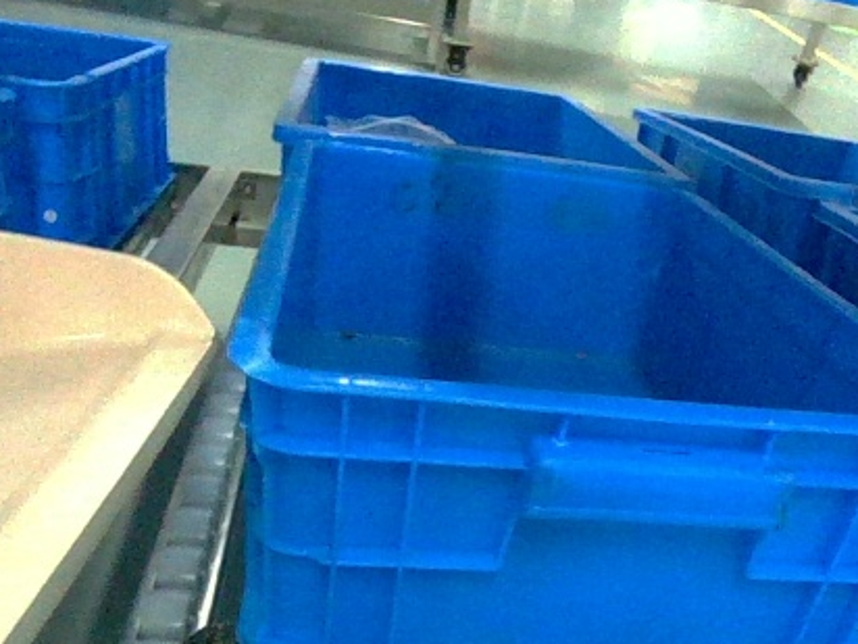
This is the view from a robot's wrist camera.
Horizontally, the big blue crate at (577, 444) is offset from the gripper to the right.
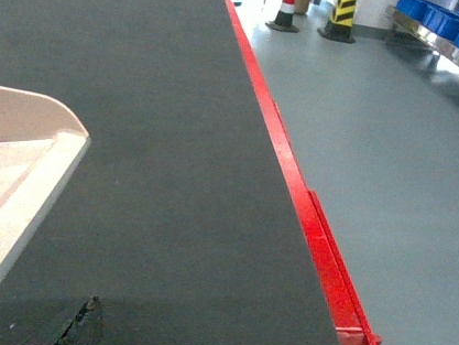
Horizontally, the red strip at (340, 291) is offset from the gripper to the right.
